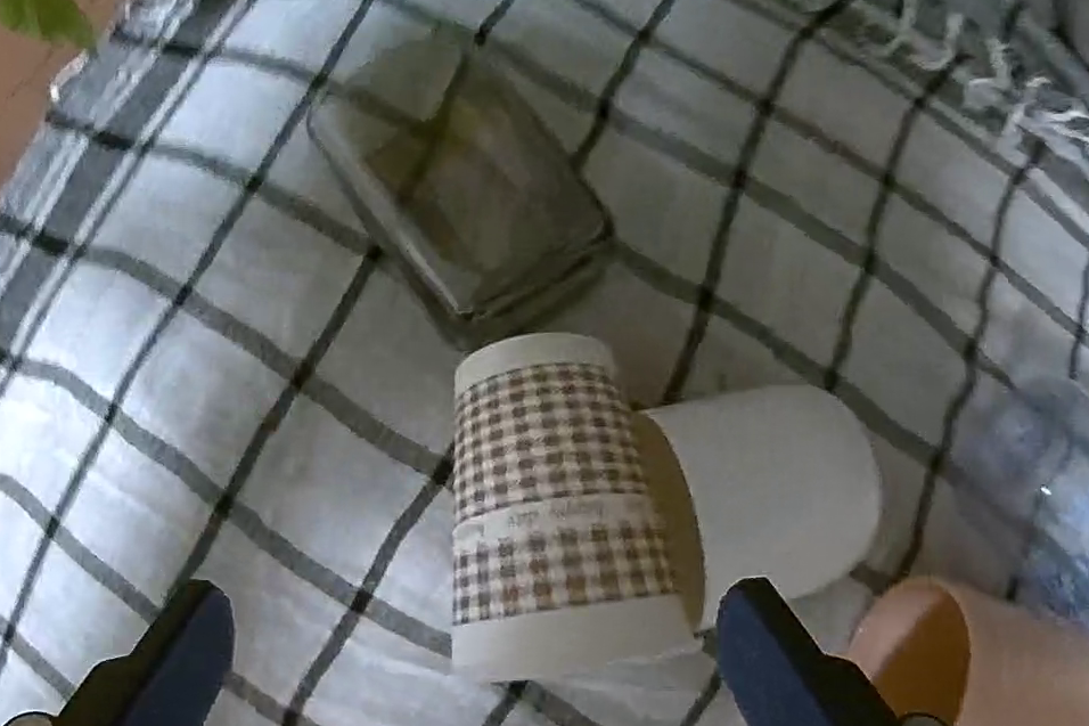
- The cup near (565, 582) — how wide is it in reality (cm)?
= 5.2
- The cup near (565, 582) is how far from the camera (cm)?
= 16.4
